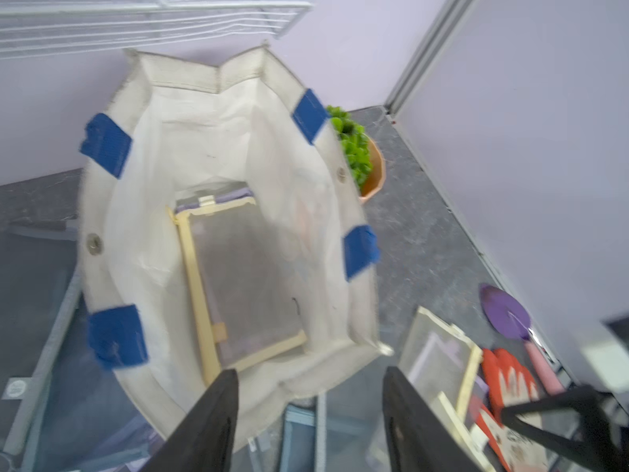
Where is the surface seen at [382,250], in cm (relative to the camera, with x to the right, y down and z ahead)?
(12.6, 2.5, 50.8)

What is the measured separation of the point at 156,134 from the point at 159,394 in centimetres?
22.3

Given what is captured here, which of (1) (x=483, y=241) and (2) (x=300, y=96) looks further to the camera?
(1) (x=483, y=241)

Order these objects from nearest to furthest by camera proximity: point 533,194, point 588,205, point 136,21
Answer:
point 136,21 → point 588,205 → point 533,194

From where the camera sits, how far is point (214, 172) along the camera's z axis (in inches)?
15.14

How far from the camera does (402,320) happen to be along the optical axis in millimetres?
464

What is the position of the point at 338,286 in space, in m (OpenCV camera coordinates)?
(0.021, 0.043, 0.245)

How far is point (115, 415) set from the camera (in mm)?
304

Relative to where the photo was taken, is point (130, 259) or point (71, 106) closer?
point (130, 259)

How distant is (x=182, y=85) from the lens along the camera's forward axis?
248 mm

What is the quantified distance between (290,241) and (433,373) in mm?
305

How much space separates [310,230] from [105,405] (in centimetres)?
30.8

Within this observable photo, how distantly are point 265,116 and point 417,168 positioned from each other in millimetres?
418

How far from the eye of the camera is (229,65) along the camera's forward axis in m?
0.250

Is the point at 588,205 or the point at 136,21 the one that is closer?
the point at 136,21

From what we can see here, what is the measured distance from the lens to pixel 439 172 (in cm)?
64.5

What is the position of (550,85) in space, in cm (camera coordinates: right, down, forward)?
(38.3, -23.0, 44.7)

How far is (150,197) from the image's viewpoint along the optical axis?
0.275m

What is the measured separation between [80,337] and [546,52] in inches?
30.54

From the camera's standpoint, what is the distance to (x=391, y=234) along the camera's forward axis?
1.727 feet

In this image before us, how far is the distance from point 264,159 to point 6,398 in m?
0.392

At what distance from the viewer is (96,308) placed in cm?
16.2

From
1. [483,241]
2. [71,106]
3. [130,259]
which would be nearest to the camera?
[130,259]
